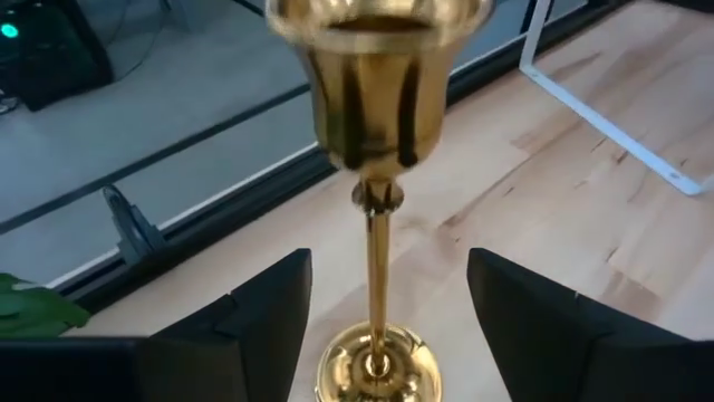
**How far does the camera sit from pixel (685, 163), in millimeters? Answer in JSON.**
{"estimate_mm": 306}

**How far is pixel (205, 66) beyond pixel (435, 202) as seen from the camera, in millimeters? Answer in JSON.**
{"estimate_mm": 1903}

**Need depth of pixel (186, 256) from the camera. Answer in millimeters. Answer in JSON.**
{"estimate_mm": 252}

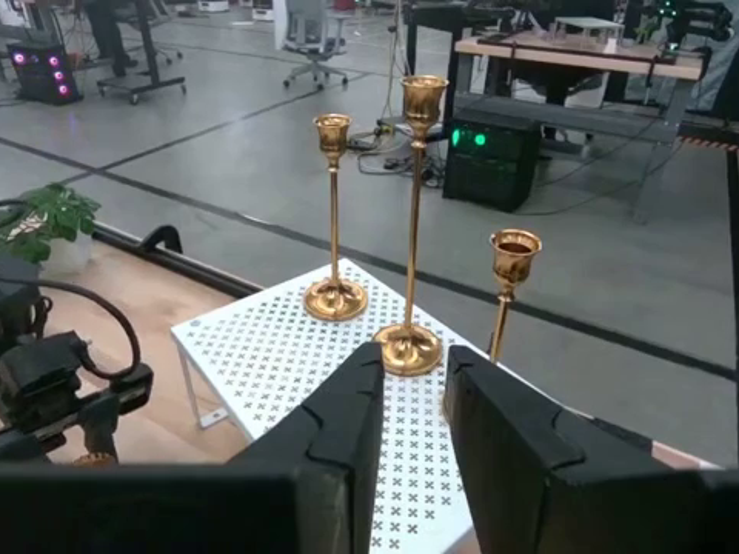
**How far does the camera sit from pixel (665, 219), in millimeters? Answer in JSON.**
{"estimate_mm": 2736}

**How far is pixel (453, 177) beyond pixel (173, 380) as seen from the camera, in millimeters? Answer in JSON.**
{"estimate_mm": 2267}

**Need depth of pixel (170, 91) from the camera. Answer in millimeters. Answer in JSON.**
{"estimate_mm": 4596}

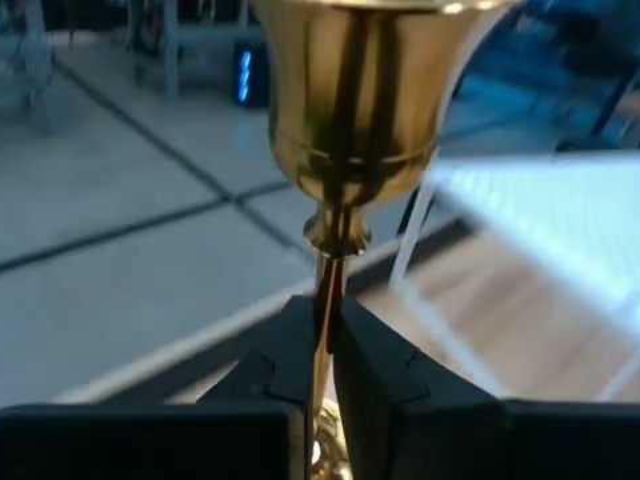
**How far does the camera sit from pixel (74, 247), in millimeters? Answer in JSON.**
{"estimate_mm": 1717}

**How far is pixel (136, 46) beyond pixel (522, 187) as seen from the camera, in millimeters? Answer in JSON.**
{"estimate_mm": 3069}

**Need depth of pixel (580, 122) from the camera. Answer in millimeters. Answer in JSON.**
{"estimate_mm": 4084}

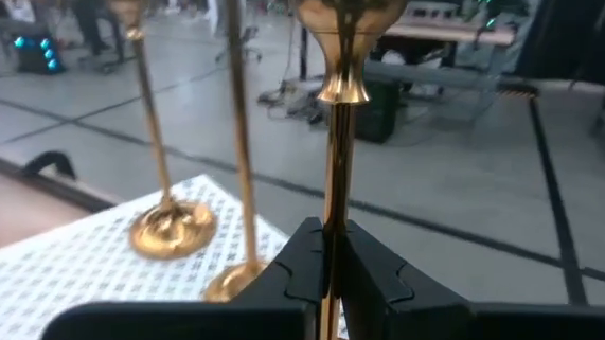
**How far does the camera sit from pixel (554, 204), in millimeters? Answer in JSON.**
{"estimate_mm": 1940}

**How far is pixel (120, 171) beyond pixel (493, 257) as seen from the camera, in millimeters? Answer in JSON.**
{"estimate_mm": 563}

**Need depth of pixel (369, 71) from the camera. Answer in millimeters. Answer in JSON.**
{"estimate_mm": 2542}

